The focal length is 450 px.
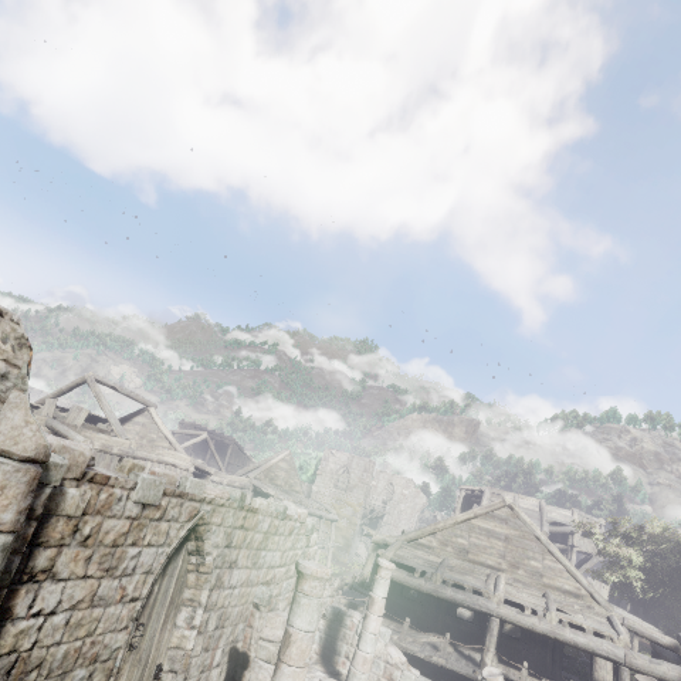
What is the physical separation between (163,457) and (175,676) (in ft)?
57.0

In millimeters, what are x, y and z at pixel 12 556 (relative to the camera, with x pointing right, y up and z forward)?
(-3476, -2324, 4601)

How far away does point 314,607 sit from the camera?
7.08 meters

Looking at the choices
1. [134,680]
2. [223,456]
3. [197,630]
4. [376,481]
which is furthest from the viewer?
[376,481]

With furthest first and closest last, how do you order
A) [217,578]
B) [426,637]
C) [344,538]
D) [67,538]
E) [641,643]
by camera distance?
1. [344,538]
2. [641,643]
3. [426,637]
4. [217,578]
5. [67,538]

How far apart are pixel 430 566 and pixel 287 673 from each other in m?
13.0

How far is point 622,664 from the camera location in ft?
47.5

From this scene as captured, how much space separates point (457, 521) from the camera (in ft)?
65.2

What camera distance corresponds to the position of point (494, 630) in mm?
15736

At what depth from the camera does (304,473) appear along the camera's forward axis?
2320 inches

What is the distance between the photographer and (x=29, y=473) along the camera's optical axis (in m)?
4.34

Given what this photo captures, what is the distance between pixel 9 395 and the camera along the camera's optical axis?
436 centimetres

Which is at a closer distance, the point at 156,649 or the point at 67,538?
the point at 67,538

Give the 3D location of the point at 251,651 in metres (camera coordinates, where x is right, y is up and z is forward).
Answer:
(-2.14, -7.58, 10.38)

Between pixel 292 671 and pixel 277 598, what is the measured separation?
585 cm

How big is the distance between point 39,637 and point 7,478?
108 inches

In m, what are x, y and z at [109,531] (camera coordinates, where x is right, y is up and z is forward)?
(-3.27, -2.75, 6.20)

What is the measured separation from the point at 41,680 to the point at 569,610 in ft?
58.3

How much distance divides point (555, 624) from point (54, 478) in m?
17.4

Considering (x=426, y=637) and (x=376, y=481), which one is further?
(x=376, y=481)

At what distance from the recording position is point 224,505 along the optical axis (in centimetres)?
904

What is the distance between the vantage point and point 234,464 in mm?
57330

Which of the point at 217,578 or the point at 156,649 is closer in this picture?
the point at 156,649
